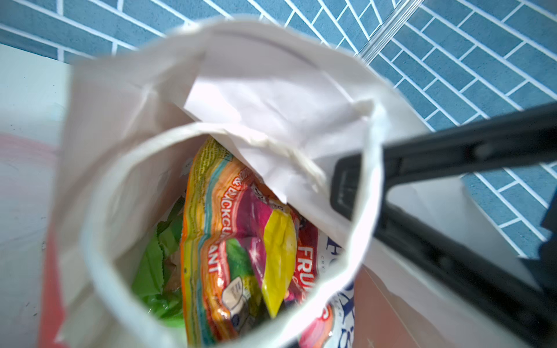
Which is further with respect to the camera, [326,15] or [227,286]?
[326,15]

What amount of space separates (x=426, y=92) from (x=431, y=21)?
0.17 meters

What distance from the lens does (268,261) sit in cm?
7.6

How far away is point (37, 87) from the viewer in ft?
0.82

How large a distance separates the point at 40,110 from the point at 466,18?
828mm

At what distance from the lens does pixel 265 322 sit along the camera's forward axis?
7.2cm

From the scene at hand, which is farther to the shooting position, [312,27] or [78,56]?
[312,27]

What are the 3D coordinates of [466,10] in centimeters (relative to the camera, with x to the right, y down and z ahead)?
(46.1, -39.9, 46.6)

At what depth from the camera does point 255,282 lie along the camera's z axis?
2.88 inches

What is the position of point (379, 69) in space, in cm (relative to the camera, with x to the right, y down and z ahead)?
(33.0, -34.2, 59.3)

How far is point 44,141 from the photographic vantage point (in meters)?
0.22

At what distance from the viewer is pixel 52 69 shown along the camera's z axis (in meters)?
0.28

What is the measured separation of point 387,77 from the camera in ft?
1.90

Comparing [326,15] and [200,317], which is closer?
[200,317]

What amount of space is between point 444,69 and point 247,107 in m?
0.67

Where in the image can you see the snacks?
[241, 241]

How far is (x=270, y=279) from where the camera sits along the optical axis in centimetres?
7.4

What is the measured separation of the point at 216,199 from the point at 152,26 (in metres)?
0.40
